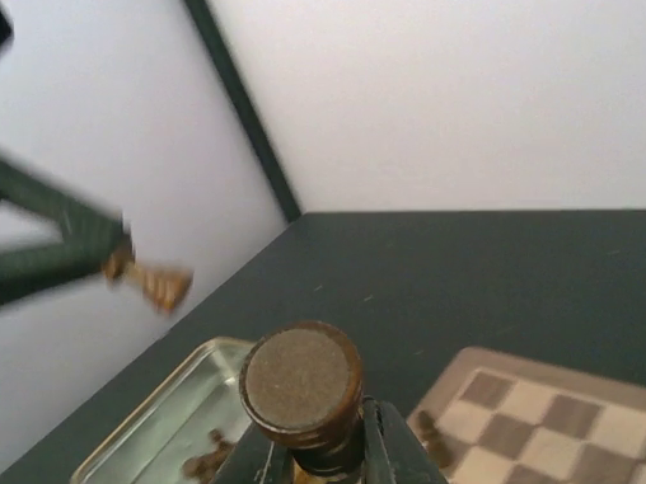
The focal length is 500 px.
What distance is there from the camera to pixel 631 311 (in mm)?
405

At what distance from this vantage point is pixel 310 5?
26.37 inches

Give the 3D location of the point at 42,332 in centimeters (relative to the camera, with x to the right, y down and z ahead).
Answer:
(-36.9, 11.9, 63.8)

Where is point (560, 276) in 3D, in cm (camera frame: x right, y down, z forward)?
(22.6, 3.3, 47.7)

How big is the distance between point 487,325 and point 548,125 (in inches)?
10.05

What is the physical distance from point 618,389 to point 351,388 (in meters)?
0.327

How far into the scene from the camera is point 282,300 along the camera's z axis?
64.3cm

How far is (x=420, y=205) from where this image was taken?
0.742m

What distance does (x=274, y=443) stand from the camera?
7.1 cm

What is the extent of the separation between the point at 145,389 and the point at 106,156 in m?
0.331

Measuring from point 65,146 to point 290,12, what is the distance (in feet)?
1.170

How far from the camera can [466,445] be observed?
32.7 centimetres

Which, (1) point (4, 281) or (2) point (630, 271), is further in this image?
(2) point (630, 271)

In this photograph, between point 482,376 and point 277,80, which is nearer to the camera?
point 482,376

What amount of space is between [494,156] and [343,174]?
25.5 cm

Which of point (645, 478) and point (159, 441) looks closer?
point (645, 478)

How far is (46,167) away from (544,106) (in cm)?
61.4

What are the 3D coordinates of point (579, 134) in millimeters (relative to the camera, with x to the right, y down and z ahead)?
(278, -117, 548)

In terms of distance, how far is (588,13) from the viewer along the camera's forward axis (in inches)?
19.04

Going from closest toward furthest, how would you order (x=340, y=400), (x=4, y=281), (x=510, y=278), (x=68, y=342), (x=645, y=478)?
(x=340, y=400), (x=4, y=281), (x=645, y=478), (x=510, y=278), (x=68, y=342)

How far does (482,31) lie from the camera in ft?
1.815

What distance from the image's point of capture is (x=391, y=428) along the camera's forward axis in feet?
0.255

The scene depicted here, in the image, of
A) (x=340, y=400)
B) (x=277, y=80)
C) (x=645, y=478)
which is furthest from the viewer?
(x=277, y=80)
